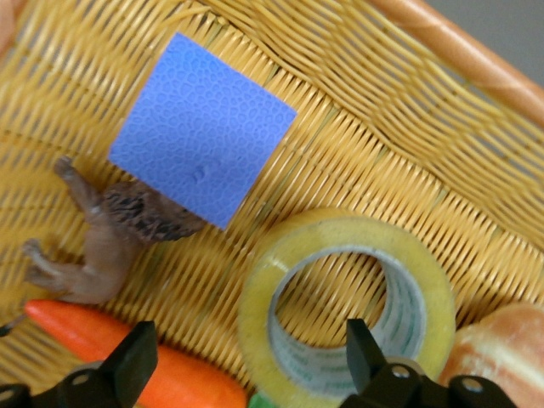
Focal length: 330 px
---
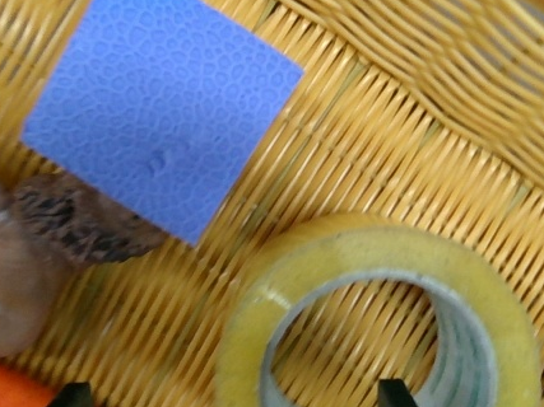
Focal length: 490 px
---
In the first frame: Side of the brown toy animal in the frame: left.
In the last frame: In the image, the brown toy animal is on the left.
